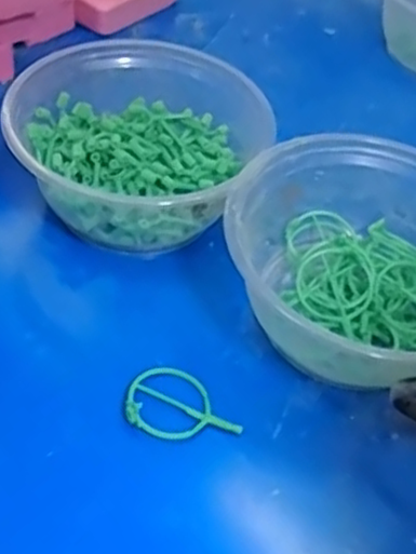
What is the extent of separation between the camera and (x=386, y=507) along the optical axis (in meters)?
0.304

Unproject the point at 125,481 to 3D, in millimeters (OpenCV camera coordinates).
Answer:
(-33, 81, 298)

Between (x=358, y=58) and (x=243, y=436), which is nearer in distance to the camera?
(x=243, y=436)

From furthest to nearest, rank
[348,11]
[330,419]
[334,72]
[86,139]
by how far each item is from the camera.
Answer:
[348,11] → [334,72] → [86,139] → [330,419]

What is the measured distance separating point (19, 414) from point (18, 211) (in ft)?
0.436

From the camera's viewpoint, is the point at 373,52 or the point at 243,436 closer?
the point at 243,436

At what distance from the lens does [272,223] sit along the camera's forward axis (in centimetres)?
36.6

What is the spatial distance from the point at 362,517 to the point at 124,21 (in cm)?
38.1

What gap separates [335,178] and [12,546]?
0.735 feet

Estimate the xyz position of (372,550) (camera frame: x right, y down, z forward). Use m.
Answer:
(0.064, 0.106, 0.292)

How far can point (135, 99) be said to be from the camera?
39.9 cm

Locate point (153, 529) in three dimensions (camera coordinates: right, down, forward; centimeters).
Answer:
(-2.1, 9.6, 28.8)

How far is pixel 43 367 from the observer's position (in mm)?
329

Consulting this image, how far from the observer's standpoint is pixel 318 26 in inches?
21.95

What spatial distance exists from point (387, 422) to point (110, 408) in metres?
0.123

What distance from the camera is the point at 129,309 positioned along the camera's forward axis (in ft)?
1.185

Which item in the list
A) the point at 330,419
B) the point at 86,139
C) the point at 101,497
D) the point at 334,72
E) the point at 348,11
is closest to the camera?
the point at 101,497

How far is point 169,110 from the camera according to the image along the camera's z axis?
1.310 ft

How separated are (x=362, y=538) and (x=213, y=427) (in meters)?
0.073

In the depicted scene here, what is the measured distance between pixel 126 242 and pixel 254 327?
80 millimetres

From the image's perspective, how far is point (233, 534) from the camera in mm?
289

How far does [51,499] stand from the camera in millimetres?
290

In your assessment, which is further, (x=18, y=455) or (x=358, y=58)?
(x=358, y=58)
